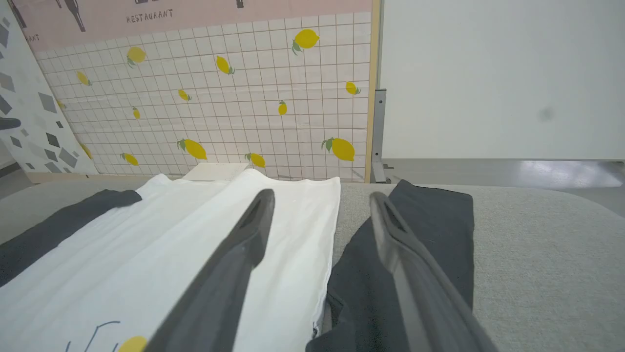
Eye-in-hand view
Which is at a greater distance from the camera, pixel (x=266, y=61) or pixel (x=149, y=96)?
My answer is pixel (x=149, y=96).
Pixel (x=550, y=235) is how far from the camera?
About 10.0 inches.
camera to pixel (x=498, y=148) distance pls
37.0 inches or so.
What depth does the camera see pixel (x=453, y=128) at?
Around 36.7 inches.
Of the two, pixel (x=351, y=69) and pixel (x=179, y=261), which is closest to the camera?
Pixel (x=179, y=261) is closest.
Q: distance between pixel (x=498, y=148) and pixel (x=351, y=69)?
Estimated: 27.1 inches.
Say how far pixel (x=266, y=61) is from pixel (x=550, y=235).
~30.5 inches
